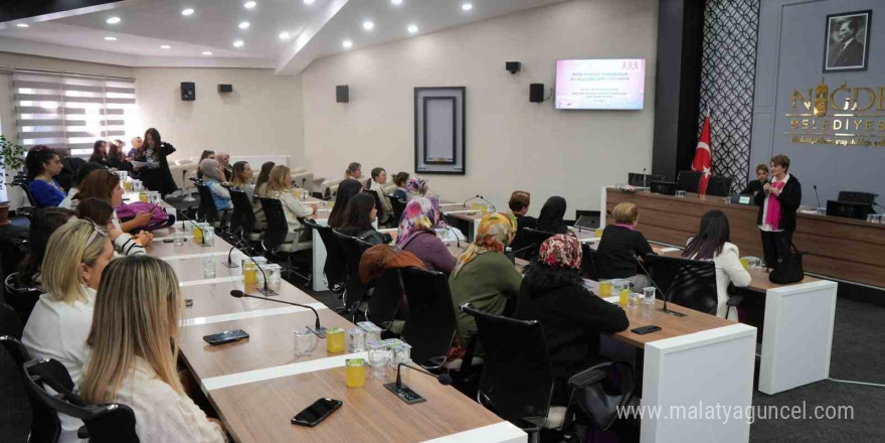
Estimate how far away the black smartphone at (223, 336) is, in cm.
303.5
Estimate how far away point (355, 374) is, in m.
2.523
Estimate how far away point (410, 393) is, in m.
2.444
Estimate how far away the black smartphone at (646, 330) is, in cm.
325.0
